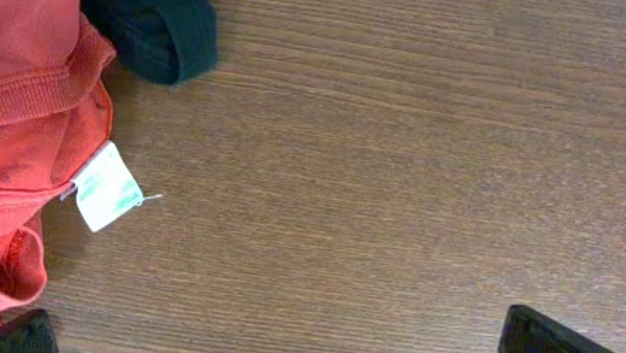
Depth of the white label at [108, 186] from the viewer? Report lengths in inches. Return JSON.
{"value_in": 9.3}
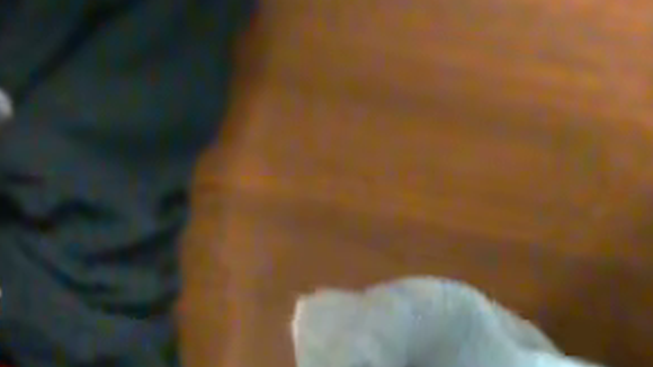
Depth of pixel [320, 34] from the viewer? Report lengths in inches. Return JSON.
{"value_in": 11.2}
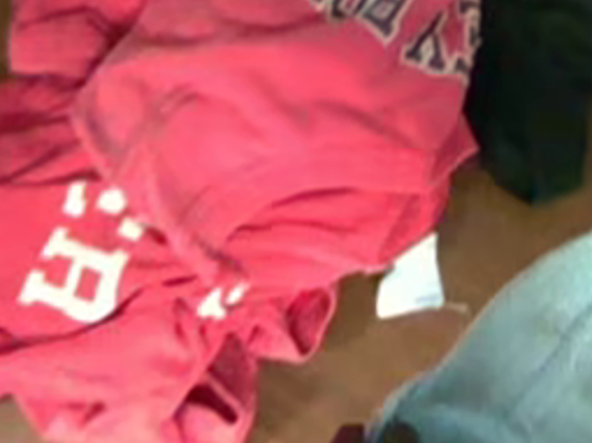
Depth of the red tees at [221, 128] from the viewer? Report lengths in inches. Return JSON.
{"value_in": 12.8}
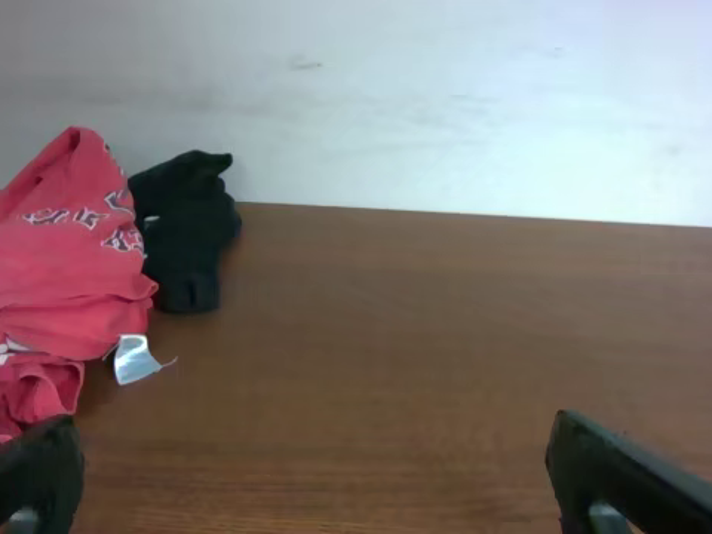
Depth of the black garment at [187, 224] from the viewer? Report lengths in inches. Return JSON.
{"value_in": 18.1}
